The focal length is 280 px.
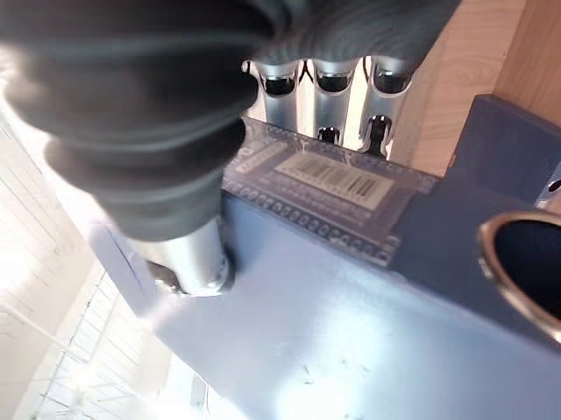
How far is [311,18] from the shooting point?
7.4 cm

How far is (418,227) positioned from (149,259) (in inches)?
3.03

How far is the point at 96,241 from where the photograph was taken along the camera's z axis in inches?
7.08

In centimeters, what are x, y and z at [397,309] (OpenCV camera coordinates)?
(3.1, 2.0, 6.6)

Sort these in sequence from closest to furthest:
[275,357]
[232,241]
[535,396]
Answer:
[535,396]
[232,241]
[275,357]

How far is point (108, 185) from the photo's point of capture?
0.06 m

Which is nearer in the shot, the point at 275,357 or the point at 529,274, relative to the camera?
the point at 529,274

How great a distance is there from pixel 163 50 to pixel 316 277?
0.206ft

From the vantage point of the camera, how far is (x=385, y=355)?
78 mm

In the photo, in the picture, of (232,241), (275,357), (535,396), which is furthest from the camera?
(275,357)

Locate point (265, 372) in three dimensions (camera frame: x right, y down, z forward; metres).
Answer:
(-0.001, 0.069, 0.129)

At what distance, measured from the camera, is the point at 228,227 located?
88 mm

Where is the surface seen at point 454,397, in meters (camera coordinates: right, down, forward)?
(0.049, 0.045, 0.072)

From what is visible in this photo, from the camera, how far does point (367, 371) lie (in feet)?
0.28

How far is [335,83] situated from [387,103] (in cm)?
2.3

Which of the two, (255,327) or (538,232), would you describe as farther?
(255,327)

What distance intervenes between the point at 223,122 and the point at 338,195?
0.04 m

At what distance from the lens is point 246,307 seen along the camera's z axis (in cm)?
10.6

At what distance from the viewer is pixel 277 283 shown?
0.290 ft

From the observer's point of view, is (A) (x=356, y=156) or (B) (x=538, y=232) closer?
(B) (x=538, y=232)

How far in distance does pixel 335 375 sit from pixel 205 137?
88mm

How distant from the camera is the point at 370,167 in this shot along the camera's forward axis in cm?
9.0

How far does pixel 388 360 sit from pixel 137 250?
7.9cm
